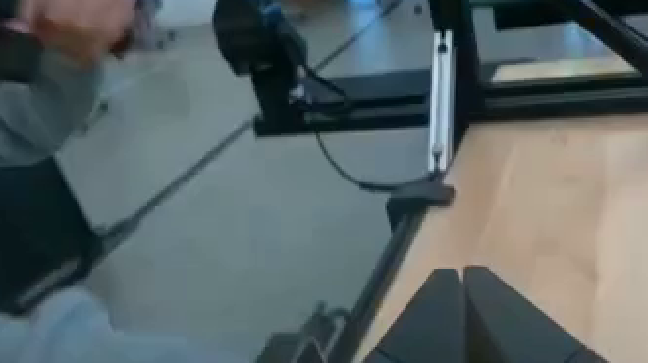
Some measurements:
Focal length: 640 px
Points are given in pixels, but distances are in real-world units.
| point (324,110) to point (486,261) straight line | 0.378 meters |
| depth at point (440,287) | 0.094 meters |
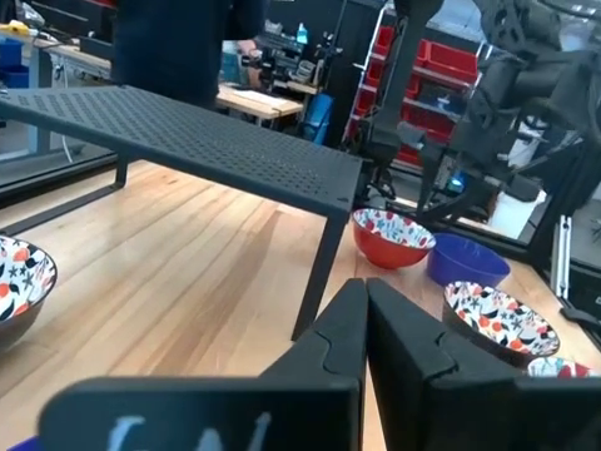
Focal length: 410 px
| point (291,168) to point (266,138) straight line | 0.110 meters |
| depth at point (173,167) | 0.322 meters |
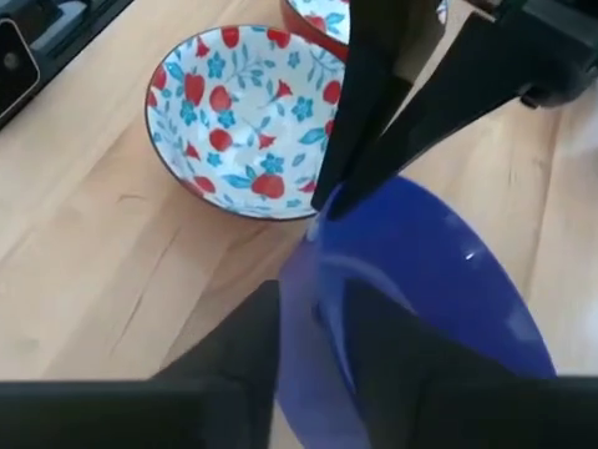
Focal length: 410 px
| point (176,233) to point (405,57) straight line | 0.156 meters |
| depth at point (165,186) | 0.236 meters |
